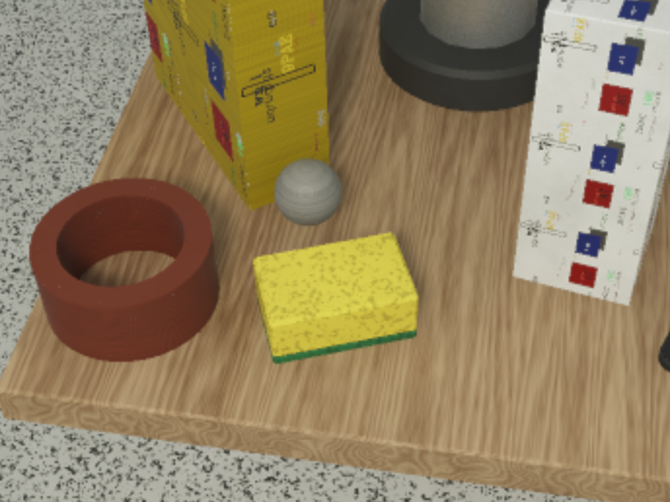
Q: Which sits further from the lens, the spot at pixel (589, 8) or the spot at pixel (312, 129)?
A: spot at pixel (312, 129)
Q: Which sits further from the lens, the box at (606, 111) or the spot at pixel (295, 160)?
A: spot at pixel (295, 160)
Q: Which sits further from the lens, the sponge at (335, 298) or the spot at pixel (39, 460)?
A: spot at pixel (39, 460)
